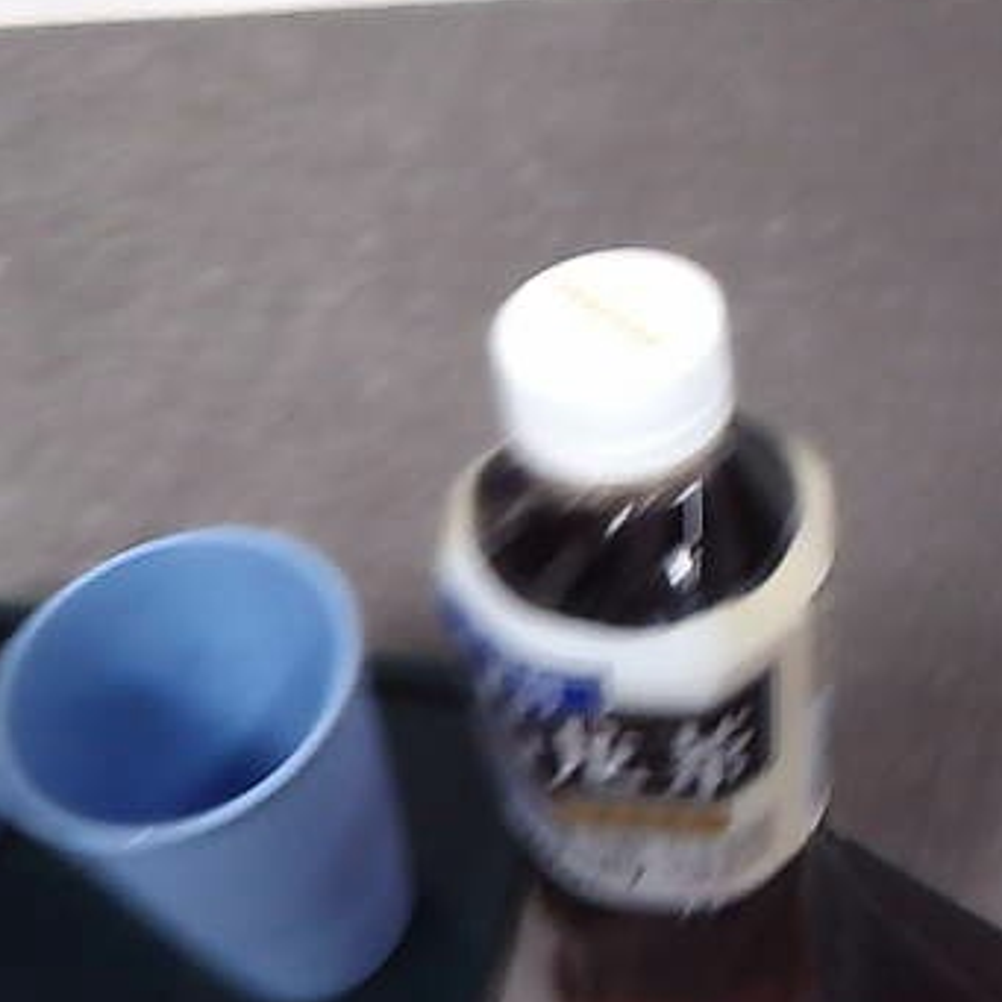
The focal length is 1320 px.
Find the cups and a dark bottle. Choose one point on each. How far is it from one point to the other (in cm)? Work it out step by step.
Cups: pixel (192, 741), depth: about 34.2 cm
Dark bottle: pixel (642, 689), depth: about 18.9 cm
Offset in the image plane: about 9.1 cm
Depth offset = 34.2 - 18.9 = 15.3 cm
Total distance = sqrt(offset in the image plane^2 + depth offset^2) = sqrt(9.1^2 + 15.3^2) = 17.8 cm
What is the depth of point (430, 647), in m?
0.41
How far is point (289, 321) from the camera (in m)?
0.53
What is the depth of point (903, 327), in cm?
45.2
